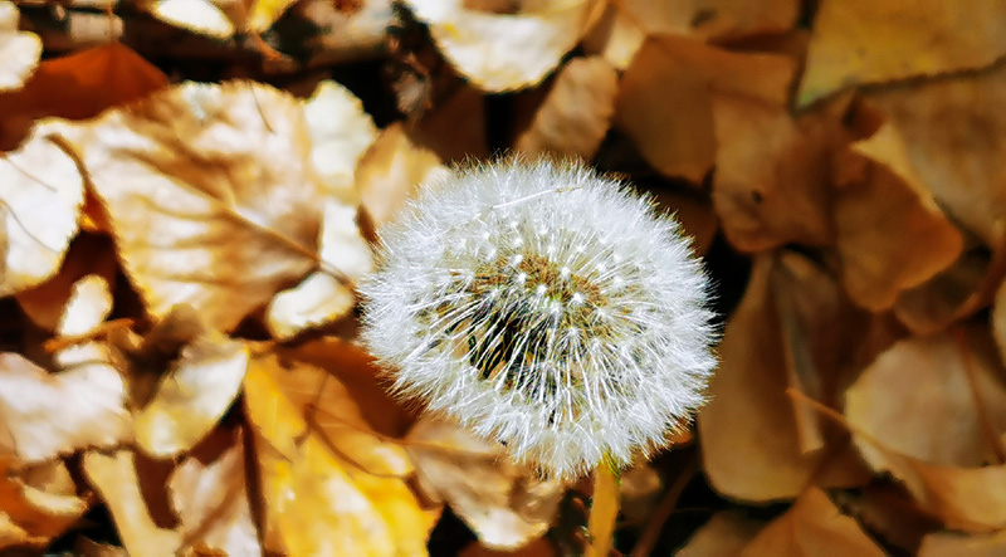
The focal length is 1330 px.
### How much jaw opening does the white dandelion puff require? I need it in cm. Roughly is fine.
My estimate is 5 cm.

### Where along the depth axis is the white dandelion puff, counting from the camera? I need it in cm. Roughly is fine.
Its depth is about 17 cm.

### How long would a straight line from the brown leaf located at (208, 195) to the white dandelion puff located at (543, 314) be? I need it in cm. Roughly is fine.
5 cm

